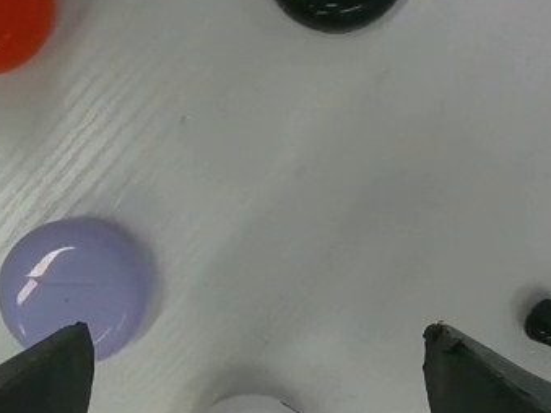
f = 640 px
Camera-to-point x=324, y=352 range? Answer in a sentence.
I'd estimate 22.8 cm.
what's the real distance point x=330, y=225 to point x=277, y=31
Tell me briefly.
Approximately 6.8 cm.
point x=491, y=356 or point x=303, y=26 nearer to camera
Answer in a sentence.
Point x=491, y=356 is nearer.
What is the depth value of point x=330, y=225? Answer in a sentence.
It's 22.5 cm away.
